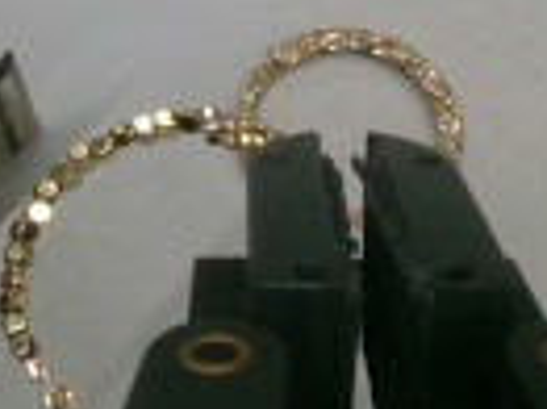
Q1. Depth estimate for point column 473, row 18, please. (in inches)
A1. 7.5

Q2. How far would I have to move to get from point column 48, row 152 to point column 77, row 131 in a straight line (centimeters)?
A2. 0.7

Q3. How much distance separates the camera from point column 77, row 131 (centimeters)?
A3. 17.5

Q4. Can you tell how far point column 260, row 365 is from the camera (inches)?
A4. 2.8

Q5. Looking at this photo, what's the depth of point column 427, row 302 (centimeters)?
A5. 7.7

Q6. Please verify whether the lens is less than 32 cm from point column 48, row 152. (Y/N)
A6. Y

